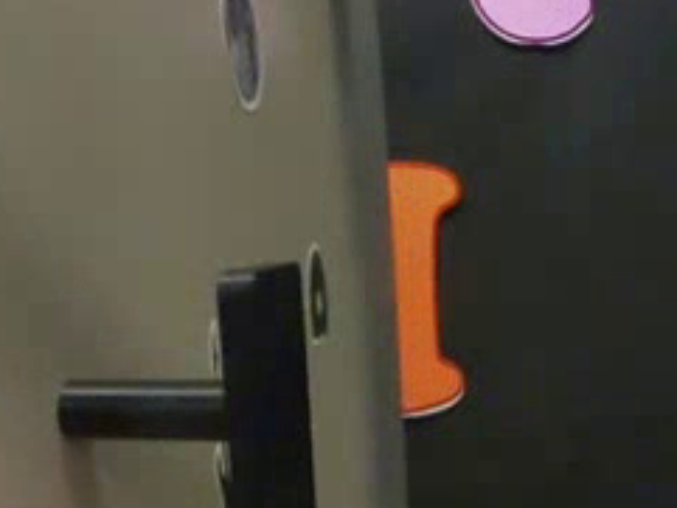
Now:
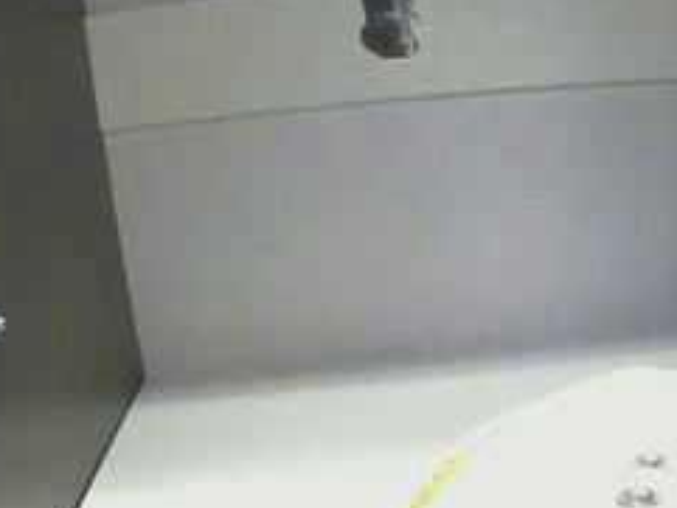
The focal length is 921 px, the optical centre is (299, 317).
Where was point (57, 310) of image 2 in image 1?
out of view
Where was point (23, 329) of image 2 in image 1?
out of view
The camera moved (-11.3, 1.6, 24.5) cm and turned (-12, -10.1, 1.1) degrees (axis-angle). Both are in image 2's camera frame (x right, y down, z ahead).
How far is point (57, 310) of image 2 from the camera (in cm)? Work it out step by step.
In image 1: out of view, so can't triangulate
Estimated depth ≈ 36.5 cm
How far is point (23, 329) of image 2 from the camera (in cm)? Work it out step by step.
In image 1: out of view, so can't triangulate
Estimated depth ≈ 32.7 cm
